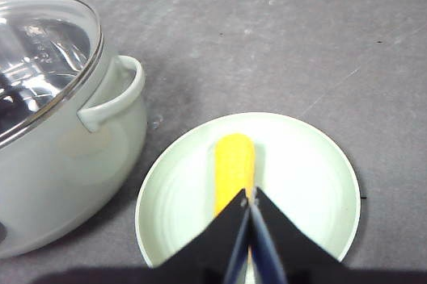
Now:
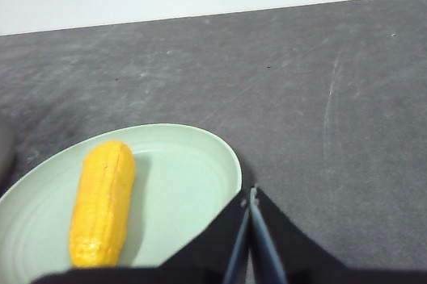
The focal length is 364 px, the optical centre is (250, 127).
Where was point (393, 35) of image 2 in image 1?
out of view
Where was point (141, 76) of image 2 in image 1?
[245, 33]
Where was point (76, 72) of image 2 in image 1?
[180, 16]
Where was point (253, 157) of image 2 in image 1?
[363, 162]
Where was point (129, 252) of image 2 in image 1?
hidden
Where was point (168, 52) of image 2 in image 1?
[270, 3]
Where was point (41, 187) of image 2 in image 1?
[175, 164]
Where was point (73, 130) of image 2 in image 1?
[189, 95]
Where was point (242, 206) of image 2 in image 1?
on the gripper
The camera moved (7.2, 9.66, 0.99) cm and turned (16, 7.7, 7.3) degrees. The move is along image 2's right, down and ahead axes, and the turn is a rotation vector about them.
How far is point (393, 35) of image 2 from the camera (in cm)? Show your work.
Match in image 1: out of view, so can't triangulate
Estimated depth ≈ 55.6 cm
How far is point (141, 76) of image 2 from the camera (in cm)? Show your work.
Match in image 1: (245, 33)
Lens distortion: small
With the camera's turn undone = (245, 33) rotated by (-16, -7.7, -7.3) degrees = (191, 141)
Shift in y = 141 − 76 = 65 px
Pixels from centre = 141 − 127 = 14 px
Depth = (focal length × move down − pixels from centre × move ahead) ÷ shift = (364 × 9.66 − 14 × 0.99) ÷ 65 = (3516.24 − 13.86) ÷ 65 = 3502.38 ÷ 65 = 53.9 cm
